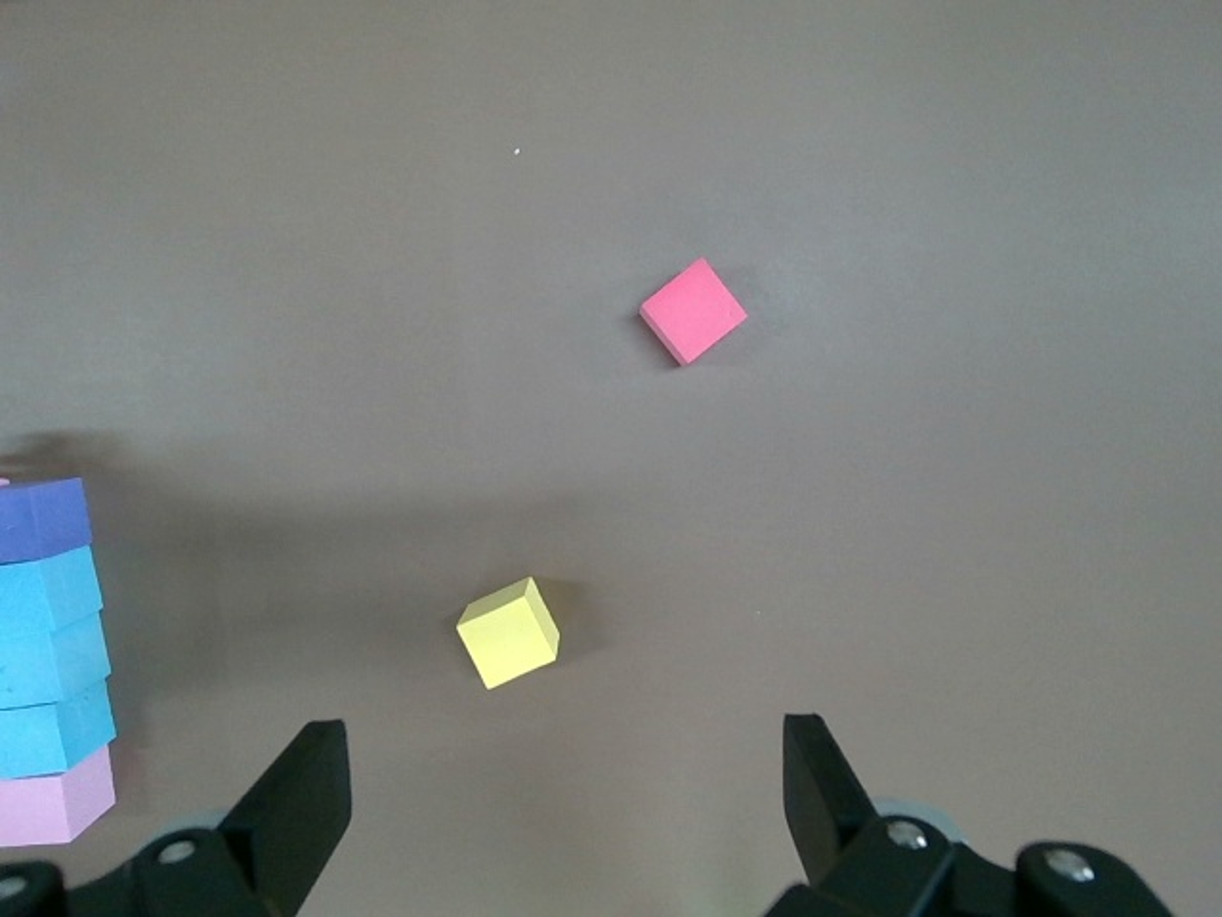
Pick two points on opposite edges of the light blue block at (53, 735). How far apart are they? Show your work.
Physical size ≈ 5.6 cm
Edges: (45, 706), (64, 770)
Apparent size = sqrt((64 - 45)^2 + (770 - 706)^2) = 67 px
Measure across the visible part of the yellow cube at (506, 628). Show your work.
Physical size ≈ 7.1 cm
Edges: (490, 594), (527, 672)
Apparent size = sqrt((527 - 490)^2 + (672 - 594)^2) = 86 px
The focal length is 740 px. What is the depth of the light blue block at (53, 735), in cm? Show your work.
Depth = focal length * physical size / apparent size = 740 * 5.6 / 67 = 61.9 cm
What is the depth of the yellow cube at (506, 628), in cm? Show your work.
Depth = focal length * physical size / apparent size = 740 * 7.1 / 86 = 61.1 cm
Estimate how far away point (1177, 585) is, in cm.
65.0
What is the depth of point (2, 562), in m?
0.59
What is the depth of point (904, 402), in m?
0.63
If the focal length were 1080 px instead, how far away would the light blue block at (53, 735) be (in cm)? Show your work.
Depth = focal length * physical size / apparent size = 1080 * 5.6 / 67 = 90.3 cm
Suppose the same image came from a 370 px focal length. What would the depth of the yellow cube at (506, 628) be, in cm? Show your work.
Depth = focal length * physical size / apparent size = 370 * 7.1 / 86 = 30.5 cm
